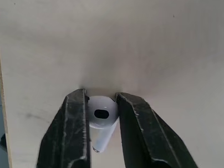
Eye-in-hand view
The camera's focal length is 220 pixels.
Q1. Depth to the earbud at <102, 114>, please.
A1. 9.6 centimetres

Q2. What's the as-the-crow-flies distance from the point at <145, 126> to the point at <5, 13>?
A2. 6.9 centimetres

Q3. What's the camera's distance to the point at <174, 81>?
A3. 9.9 centimetres

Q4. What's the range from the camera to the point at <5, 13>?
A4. 8.3 centimetres

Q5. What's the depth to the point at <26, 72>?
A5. 9.5 centimetres

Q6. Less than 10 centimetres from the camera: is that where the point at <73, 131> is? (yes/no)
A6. yes

